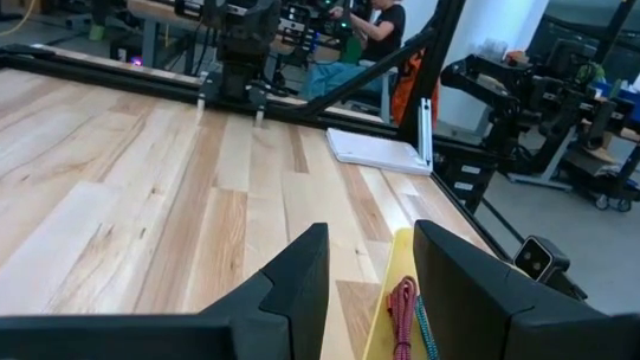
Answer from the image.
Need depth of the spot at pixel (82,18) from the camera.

411.4 cm

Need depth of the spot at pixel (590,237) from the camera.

282.1 cm

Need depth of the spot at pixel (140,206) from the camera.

40.0 cm

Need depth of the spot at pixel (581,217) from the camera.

316.1 cm

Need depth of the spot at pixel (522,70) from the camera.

74.5 cm

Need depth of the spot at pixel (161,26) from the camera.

197.2 cm

